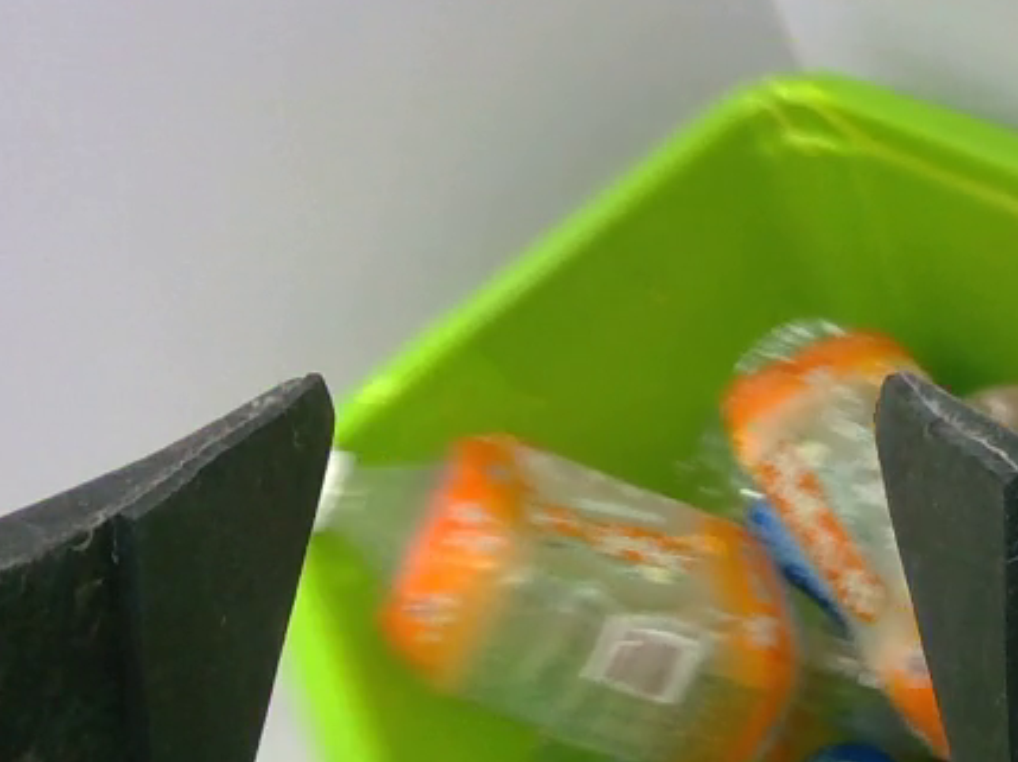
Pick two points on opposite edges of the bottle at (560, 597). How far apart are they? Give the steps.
Actual span: about 9.4 cm
Endpoints: (515, 717), (606, 478)
Apparent span = sqrt((606 - 515)^2 + (717 - 478)^2) = 256 px
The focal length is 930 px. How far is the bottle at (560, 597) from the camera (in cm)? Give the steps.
Depth = focal length * actual span / apparent span = 930 * 9.4 / 256 = 34.1 cm
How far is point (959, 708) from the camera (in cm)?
11.2
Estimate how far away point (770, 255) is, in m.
0.45
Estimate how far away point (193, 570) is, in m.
0.10
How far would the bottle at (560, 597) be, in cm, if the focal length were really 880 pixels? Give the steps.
Depth = focal length * actual span / apparent span = 880 * 9.4 / 256 = 32.3 cm
